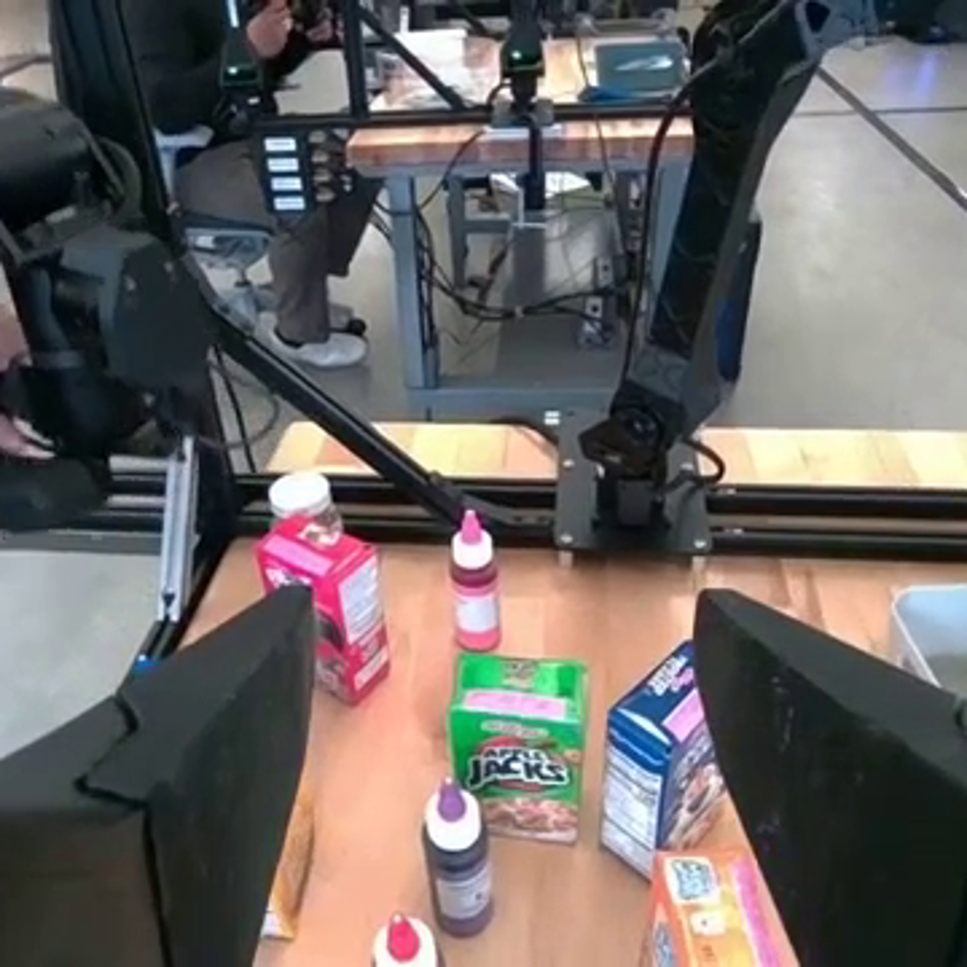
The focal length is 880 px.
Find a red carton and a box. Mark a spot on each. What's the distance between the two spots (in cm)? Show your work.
Red carton: at (307, 554), depth: about 57.3 cm
Box: at (659, 761), depth: about 43.9 cm
Gap across the image: about 21.7 cm
Depth gap = 57.3 - 43.9 = 13.4 cm
Straight-line distance = sqrt(gap across the image^2 + depth gap^2) = sqrt(21.7^2 + 13.4^2) = 25.5 cm
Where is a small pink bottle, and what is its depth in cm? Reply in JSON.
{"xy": [474, 546], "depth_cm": 60.6}
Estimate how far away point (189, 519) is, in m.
0.723
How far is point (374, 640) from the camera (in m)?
0.609
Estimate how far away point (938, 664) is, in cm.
59.5
